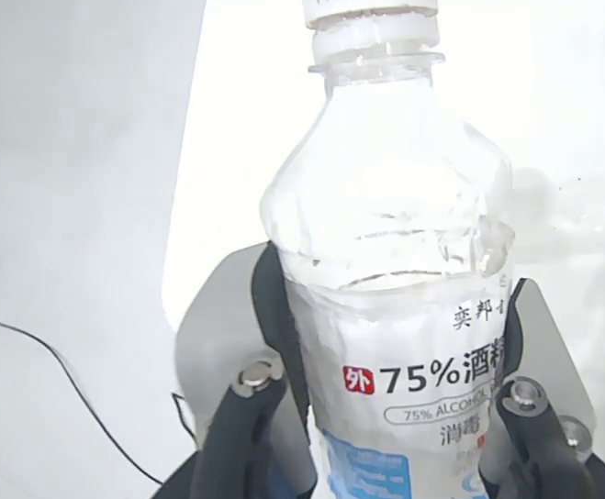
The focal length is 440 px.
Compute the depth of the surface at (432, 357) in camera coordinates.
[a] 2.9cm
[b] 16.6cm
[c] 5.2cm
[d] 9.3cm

d

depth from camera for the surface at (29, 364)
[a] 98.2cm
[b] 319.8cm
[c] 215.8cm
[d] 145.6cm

d

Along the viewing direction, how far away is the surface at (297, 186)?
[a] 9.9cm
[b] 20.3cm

a

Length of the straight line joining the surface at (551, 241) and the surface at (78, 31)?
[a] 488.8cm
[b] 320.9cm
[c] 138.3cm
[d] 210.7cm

c

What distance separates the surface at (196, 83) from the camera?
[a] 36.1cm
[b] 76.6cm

a

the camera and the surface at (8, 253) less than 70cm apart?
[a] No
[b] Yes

a

